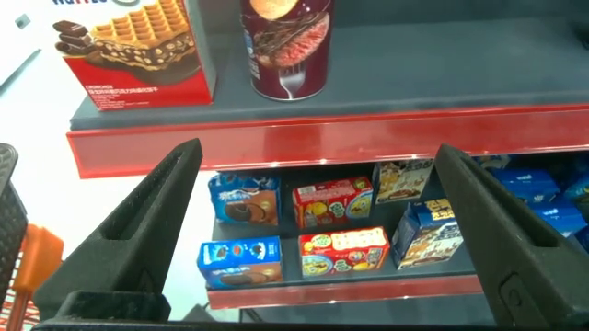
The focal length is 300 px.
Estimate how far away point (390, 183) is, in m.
0.559
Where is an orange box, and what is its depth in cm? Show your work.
Pixel: (344, 251)
Edges: (302, 256), (388, 247)
Size in pixels = √((388 - 302)² + (256 - 247)²) = 86 px
Real size ≈ 13.6 cm
Distance from the camera = focal length · real size / size in pixels = 300 · 13.6 / 86 = 47.4 cm
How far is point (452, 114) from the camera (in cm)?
23.2
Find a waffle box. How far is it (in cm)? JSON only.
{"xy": [132, 47], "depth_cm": 19.9}
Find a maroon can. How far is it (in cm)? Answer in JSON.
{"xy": [287, 24], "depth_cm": 19.6}
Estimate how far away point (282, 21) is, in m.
0.194
